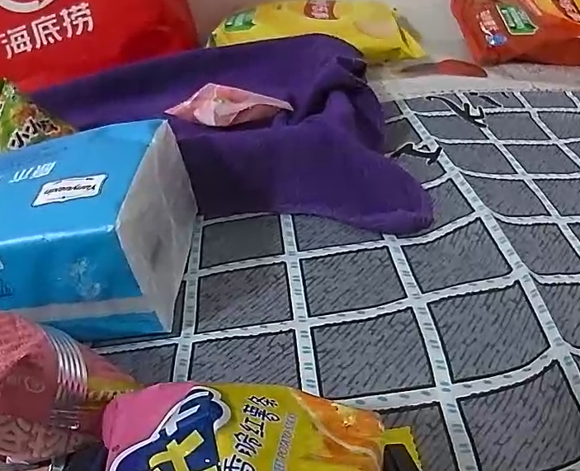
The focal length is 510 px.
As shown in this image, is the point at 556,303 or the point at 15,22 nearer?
the point at 556,303

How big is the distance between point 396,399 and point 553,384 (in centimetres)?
5.2

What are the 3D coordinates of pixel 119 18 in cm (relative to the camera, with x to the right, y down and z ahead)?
(-13.9, -19.1, 39.1)

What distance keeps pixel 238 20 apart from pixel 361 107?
225mm

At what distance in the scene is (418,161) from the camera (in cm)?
26.2

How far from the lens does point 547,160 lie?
25.6cm

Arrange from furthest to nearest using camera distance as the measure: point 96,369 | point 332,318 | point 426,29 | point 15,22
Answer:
point 426,29 > point 15,22 > point 332,318 > point 96,369

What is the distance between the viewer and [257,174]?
237 millimetres

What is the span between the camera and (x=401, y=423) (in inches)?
5.58

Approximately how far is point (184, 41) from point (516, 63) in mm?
299

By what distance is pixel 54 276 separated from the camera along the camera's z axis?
0.535 feet

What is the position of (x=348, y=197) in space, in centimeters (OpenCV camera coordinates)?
(2.6, -1.7, 22.8)

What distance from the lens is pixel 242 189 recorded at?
0.793 ft

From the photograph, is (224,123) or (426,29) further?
(426,29)

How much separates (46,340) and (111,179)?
65mm

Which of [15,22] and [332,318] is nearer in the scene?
[332,318]

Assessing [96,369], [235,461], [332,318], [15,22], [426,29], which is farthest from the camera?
[426,29]

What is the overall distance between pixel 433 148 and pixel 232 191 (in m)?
0.11

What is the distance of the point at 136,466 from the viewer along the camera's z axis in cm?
8.1

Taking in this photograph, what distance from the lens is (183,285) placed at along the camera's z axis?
0.21m

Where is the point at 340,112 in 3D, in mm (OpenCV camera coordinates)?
(25, -62, 249)

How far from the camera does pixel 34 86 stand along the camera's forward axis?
1.378 feet
